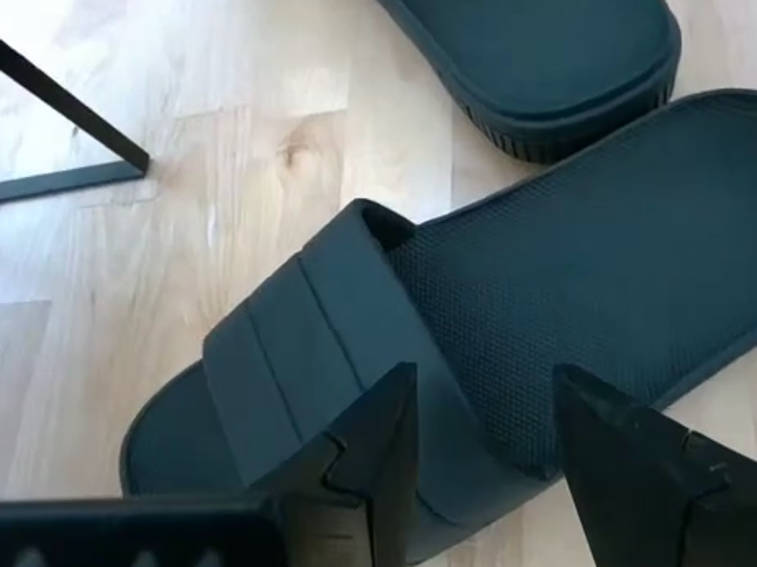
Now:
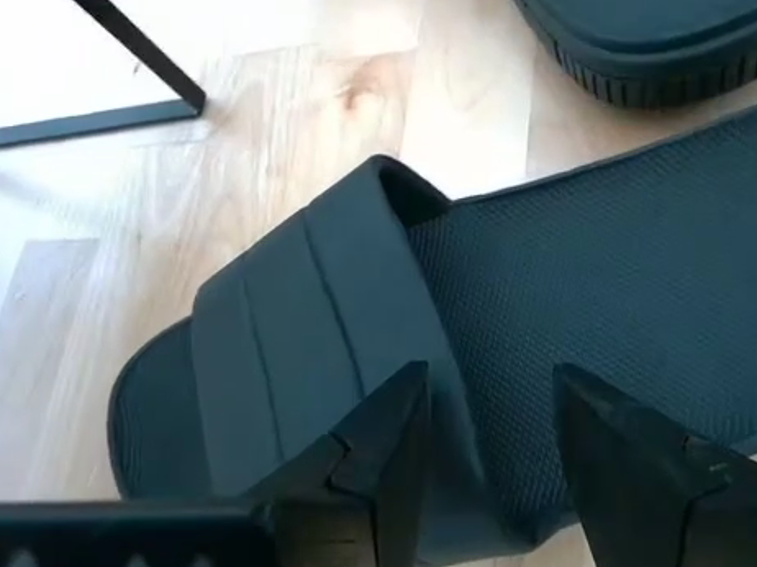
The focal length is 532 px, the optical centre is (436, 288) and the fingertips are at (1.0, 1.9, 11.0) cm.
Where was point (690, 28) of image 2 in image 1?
[576, 100]
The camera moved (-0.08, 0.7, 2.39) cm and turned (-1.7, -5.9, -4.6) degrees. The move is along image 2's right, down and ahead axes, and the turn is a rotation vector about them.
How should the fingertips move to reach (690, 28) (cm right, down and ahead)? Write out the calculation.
Same point in image 1: (576, 100)
Lens distortion: small
Without the rotation = (576, 100) rotated by (1.7, 5.9, 4.6) degrees = (655, 90)
Disparity in y = 90 − 28 = 62 px
Pixels from centre = 90 − 288 = -198 px
Depth = (focal length × move down − pixels from centre × move ahead) / disparity = (532 × 0.7 − (-198) × 2.39) / 62 = (372.4 − (-473.22)) / 62 = 845.62 / 62 = 13.6 cm
Right of the camera = (x − centre x) × depth / focal length = (690 − 436) × 13.6 / 532 = 6.5 cm
Down from the camera = (y − centre y) × depth / focal length = (28 − 288) × 13.6 / 532 = -6.6 cm
Offset = (right, down, depth) − fingertips = (6.5, -6.6, 13.6) − (1.0, 1.9, 11.0) = (5.5, -8.5, 2.6) cm
Between the fingers? no
